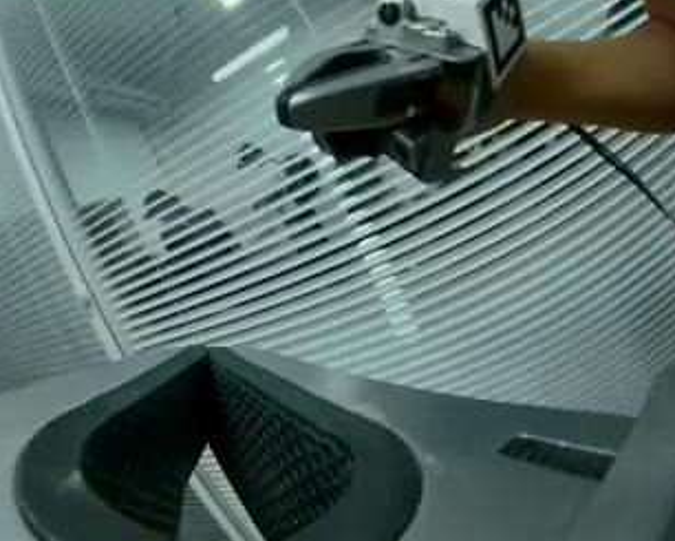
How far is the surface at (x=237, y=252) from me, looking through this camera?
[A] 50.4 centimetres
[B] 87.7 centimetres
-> [A]
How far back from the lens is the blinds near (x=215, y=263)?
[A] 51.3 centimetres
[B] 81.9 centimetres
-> [A]
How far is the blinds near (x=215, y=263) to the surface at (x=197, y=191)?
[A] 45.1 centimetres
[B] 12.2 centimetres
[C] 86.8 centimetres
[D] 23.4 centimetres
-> [B]
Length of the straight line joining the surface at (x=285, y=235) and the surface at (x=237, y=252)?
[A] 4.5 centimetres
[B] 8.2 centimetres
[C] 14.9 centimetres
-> [B]
